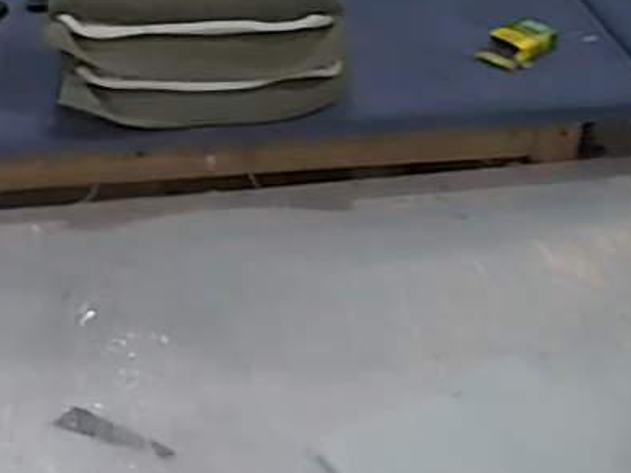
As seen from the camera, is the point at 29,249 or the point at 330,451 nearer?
the point at 330,451

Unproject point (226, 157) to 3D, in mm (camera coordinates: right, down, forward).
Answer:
(-148, -132, 1526)

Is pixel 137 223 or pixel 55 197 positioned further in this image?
pixel 55 197

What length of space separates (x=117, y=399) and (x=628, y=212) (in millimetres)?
855

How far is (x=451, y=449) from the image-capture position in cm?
108.0

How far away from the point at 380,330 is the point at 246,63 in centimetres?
45.4

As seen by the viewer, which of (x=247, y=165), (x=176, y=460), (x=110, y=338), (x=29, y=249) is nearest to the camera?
(x=176, y=460)

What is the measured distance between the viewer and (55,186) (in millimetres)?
1520

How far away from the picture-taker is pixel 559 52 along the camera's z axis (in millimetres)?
1598

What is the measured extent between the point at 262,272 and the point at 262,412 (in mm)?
260

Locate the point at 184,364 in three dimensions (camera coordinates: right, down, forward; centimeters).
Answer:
(-17.2, 16.8, 119.1)

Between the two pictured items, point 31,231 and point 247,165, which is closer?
point 31,231

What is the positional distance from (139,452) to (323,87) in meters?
0.648

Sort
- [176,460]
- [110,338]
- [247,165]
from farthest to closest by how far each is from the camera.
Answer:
[247,165] > [110,338] > [176,460]

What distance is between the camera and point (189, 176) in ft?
5.123

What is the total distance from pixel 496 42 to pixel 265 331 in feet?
2.365

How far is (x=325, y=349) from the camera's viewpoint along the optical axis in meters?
1.249

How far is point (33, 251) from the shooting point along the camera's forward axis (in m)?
1.361

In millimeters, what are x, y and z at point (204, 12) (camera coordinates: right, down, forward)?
(-164, -331, 1355)

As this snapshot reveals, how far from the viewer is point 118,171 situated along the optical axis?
5.025 feet

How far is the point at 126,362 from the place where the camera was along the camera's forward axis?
1.184 metres

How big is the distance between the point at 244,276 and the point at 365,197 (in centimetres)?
27.7

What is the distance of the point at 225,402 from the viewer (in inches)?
45.43
